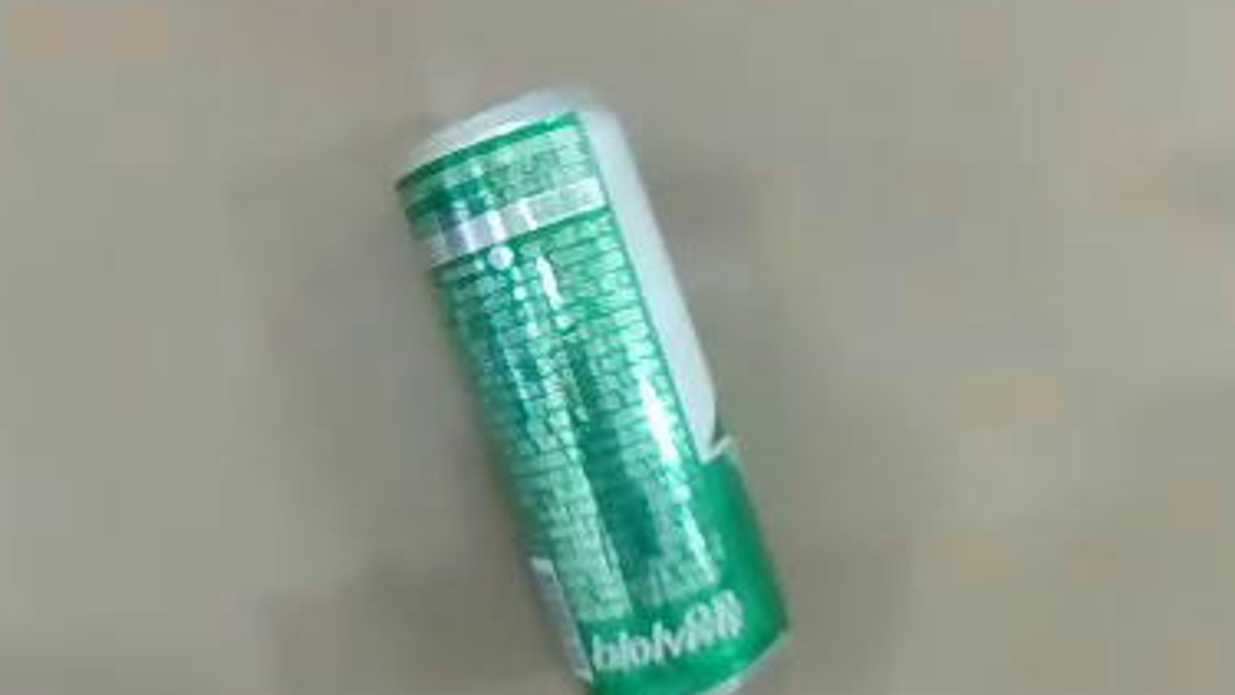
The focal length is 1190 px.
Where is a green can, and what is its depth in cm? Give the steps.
Location: (587, 449)
Opposite edges: (489, 444), (706, 367)
Size in the image = sqrt((706 - 489)^2 + (444 - 367)^2) = 230 px
True size: about 5.1 cm
Distance = focal length * true size / size in the image = 1190 * 5.1 / 230 = 26.4 cm
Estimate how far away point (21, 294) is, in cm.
27.3
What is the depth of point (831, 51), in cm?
29.3
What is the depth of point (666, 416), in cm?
25.4
